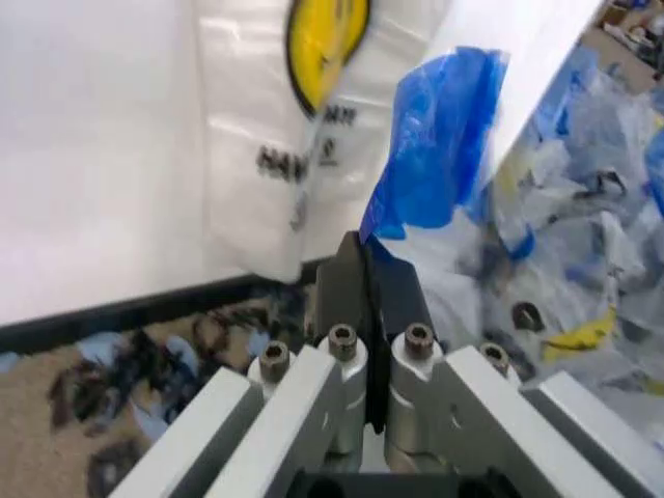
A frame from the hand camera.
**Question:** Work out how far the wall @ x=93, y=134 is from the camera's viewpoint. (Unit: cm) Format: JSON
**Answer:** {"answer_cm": 32.2}

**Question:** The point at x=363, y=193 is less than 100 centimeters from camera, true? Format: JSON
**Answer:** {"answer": true}

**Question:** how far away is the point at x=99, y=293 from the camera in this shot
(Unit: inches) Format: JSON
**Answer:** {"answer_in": 17.5}

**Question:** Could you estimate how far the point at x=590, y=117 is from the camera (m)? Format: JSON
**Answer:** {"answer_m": 0.885}

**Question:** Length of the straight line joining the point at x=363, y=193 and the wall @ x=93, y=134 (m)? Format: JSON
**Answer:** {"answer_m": 0.362}

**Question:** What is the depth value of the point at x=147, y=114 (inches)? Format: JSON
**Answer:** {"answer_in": 13.1}

